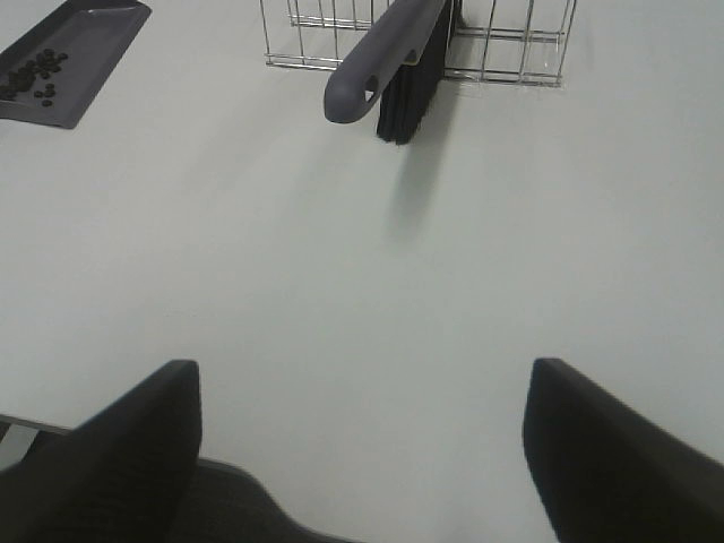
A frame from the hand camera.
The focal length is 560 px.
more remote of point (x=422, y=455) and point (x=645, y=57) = point (x=645, y=57)
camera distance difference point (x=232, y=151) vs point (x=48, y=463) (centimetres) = 43.1
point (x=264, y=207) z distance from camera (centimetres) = 46.4
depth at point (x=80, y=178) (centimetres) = 49.3
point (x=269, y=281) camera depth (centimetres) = 41.7
